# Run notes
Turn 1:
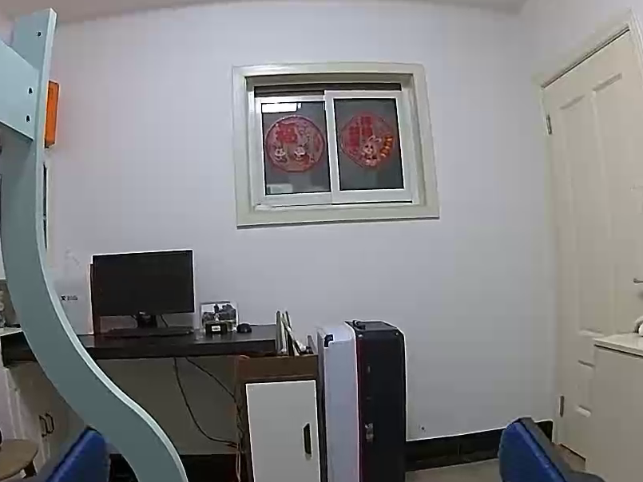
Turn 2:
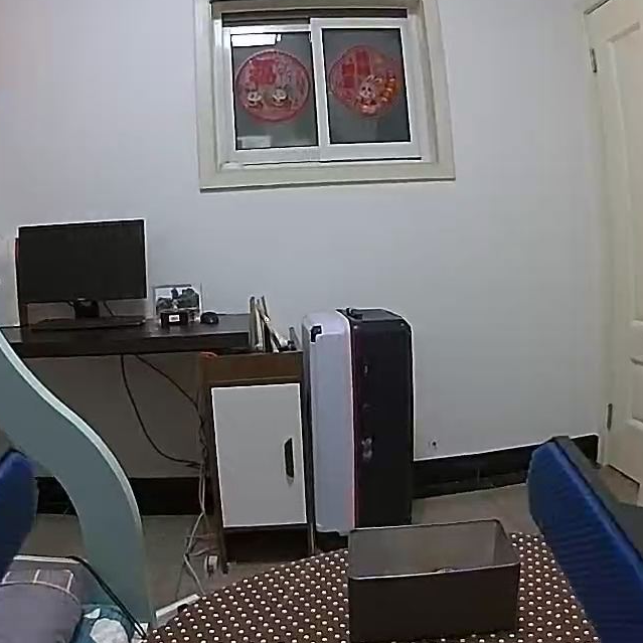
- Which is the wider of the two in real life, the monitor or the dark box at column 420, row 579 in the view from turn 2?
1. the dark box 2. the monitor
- 2.
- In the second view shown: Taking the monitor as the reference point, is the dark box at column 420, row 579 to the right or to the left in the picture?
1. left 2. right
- 2.
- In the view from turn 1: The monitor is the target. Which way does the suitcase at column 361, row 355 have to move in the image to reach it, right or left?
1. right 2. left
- 2.
